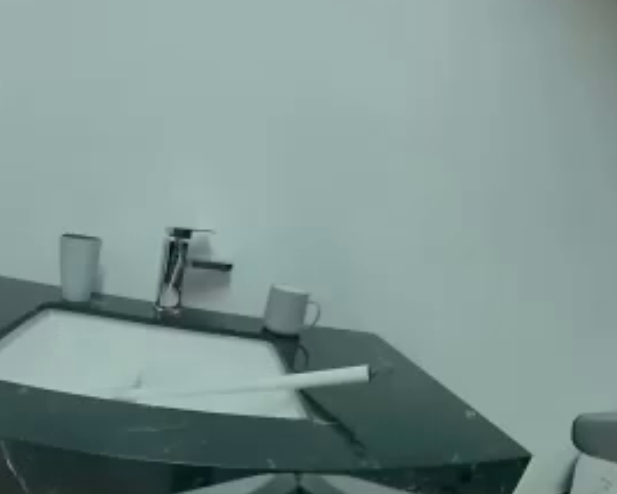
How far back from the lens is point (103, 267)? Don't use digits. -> seventy-three centimetres
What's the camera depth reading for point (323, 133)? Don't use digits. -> eighty-three centimetres
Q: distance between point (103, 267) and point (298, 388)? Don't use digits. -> fifty-four centimetres
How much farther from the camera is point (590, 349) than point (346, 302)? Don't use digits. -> thirty-one centimetres
